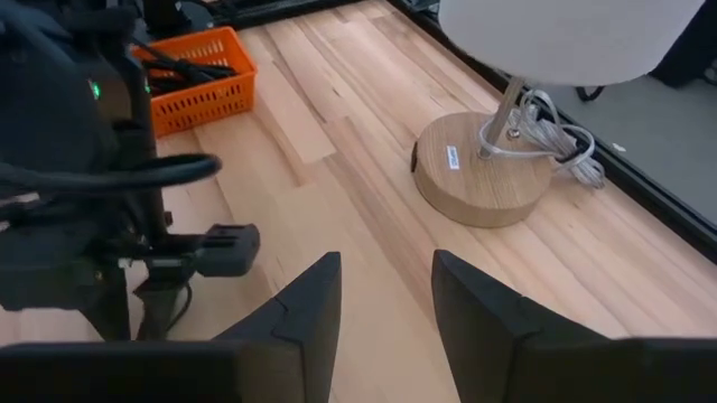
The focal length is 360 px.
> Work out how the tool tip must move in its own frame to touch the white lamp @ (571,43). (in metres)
right by 0.110 metres, then up by 0.069 metres, then forward by 0.125 metres
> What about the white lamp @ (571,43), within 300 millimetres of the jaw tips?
yes
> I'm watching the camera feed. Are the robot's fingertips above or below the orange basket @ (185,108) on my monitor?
below
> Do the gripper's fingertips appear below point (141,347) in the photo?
no
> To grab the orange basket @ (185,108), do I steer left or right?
left
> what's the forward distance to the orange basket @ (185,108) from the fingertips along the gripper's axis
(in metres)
roughly 0.320 metres
